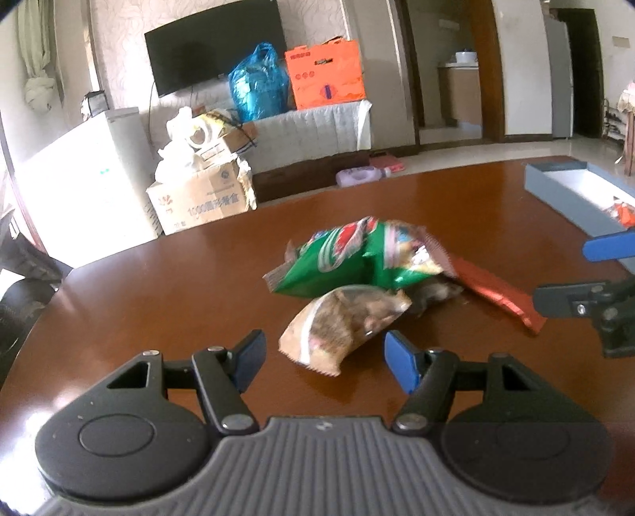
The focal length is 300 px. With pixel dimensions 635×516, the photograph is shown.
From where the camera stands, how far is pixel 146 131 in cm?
167.8

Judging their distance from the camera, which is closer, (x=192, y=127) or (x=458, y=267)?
(x=458, y=267)

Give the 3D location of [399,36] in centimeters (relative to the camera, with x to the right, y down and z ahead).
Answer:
(54.6, -165.4, 163.4)

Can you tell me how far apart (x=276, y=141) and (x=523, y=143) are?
7.828 feet

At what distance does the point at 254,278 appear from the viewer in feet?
1.015

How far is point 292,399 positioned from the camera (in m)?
0.184

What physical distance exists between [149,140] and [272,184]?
1.009 metres

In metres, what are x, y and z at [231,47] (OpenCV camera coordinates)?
(-0.609, -1.418, 1.481)

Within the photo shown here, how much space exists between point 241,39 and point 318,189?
1178 millimetres

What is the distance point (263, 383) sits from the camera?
7.83 inches

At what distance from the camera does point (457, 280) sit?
0.244 metres

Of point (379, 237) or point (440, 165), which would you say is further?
point (440, 165)

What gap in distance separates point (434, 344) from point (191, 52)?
7.011 feet

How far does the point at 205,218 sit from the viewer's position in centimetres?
136.8

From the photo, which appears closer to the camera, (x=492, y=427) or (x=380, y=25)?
(x=492, y=427)

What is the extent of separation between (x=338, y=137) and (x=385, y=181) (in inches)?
51.56

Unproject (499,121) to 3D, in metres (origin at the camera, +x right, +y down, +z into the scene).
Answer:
(1.621, -1.318, 2.163)

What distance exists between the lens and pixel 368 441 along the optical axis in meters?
0.051

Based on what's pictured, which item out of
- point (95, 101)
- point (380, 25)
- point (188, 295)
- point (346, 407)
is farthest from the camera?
point (380, 25)

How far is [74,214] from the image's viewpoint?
1.292 meters

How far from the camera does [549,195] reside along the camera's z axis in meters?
0.319

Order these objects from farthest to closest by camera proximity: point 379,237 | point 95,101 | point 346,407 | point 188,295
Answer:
1. point 95,101
2. point 188,295
3. point 379,237
4. point 346,407

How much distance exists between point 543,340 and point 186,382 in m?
0.230
